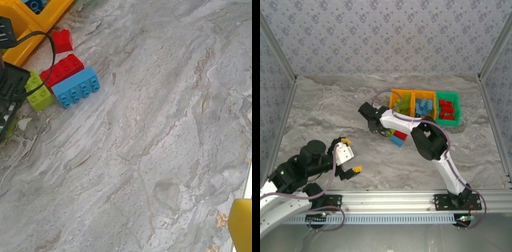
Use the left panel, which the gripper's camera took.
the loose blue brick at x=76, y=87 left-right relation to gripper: Left.
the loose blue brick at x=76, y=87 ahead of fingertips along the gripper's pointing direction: 0.278 m.
